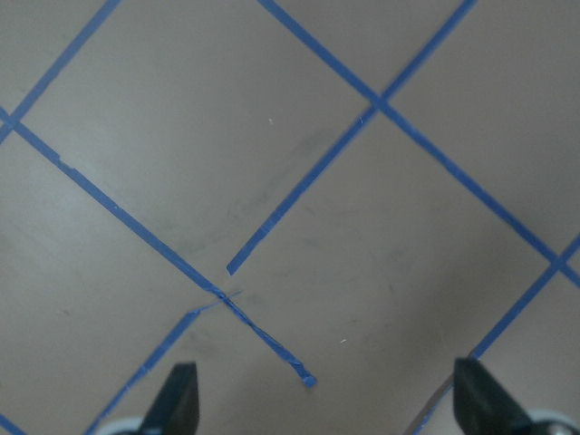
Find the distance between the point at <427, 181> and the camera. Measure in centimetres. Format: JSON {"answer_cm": 40.0}
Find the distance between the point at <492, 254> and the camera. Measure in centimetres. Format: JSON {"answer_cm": 40.6}
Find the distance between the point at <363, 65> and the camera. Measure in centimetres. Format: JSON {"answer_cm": 39.0}
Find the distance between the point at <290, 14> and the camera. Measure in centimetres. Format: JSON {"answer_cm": 38.6}
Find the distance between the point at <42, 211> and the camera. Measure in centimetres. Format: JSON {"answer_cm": 39.7}
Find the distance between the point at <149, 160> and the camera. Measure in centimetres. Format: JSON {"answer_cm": 39.5}
